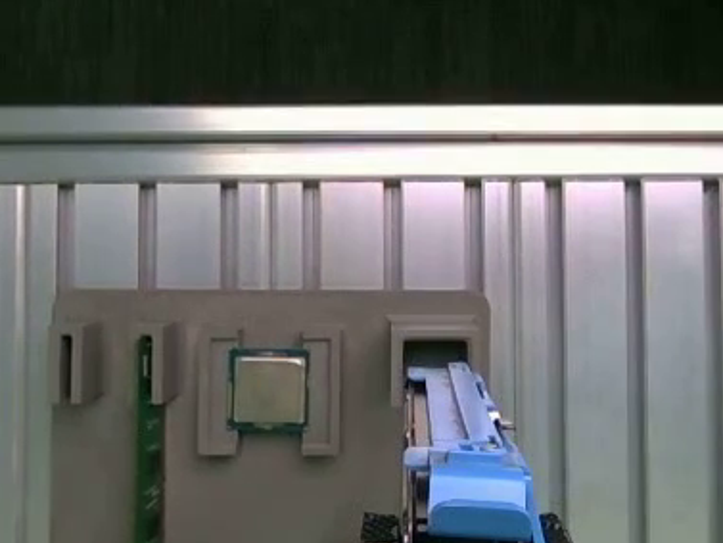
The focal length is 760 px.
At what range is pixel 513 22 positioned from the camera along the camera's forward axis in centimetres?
115.2

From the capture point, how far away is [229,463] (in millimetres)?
367

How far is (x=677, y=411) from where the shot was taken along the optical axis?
1.198 feet

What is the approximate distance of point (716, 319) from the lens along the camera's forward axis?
364 mm

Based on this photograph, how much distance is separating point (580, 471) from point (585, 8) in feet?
3.161

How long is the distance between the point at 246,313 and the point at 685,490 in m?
0.230

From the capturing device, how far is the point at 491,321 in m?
0.368

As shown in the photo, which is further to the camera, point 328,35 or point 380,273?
point 328,35

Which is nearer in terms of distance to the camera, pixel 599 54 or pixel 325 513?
pixel 325 513

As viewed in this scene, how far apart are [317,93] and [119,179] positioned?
834 mm

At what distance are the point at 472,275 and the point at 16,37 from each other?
1081 mm

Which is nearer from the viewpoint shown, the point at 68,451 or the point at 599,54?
the point at 68,451

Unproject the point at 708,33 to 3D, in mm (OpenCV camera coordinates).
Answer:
(553, -378, 1139)

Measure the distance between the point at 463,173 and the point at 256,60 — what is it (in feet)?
2.894

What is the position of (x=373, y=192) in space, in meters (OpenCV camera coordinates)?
(0.006, -0.039, 0.369)

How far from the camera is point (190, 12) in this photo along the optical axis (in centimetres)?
117.8

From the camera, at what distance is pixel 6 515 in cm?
38.3

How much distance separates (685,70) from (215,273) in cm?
101.7

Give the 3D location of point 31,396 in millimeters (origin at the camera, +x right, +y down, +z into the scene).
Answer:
(-157, 59, 380)

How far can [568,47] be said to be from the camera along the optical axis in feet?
3.772

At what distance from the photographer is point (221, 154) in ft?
1.220
